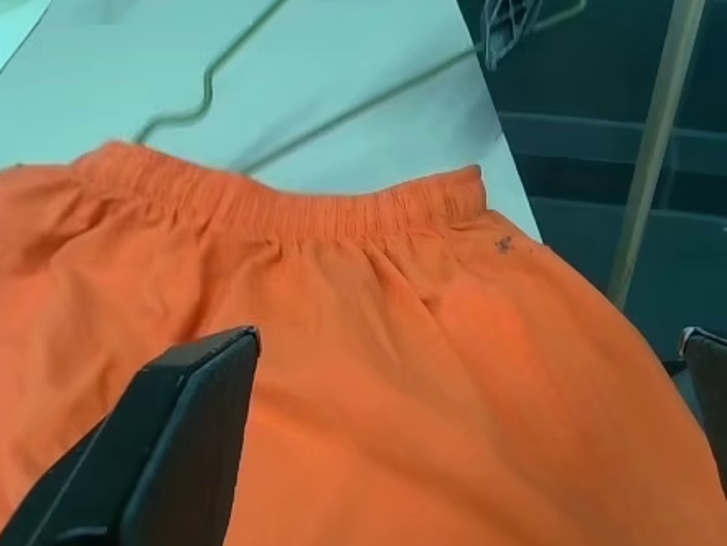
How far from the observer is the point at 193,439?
75 millimetres

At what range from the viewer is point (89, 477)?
65 mm

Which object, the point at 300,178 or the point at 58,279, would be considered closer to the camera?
the point at 58,279

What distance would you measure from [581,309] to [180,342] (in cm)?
18.1

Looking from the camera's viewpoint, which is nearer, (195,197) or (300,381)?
(300,381)

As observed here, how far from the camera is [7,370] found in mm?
278

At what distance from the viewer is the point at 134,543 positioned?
0.06 m

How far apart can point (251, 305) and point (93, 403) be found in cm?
7.8

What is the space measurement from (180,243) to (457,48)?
11.64 inches

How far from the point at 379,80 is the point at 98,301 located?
0.28 metres

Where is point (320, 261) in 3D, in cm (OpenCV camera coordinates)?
(-2.1, -0.5, 32.5)

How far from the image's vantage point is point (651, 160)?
805 millimetres

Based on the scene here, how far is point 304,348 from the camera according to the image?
0.27 m

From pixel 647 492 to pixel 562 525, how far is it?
0.04 metres

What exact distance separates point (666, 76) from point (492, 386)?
0.62 metres

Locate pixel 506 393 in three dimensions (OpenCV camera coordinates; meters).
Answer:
(0.058, 0.050, 0.261)

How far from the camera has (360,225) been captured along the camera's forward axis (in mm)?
342

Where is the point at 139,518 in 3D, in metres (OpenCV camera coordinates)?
(-0.022, 0.024, 0.062)

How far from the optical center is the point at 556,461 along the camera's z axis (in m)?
0.24

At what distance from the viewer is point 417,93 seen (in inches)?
18.81

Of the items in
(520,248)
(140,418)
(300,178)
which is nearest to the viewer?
(140,418)

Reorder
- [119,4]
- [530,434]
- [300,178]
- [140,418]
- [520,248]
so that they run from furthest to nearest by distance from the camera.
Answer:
[119,4], [300,178], [520,248], [530,434], [140,418]
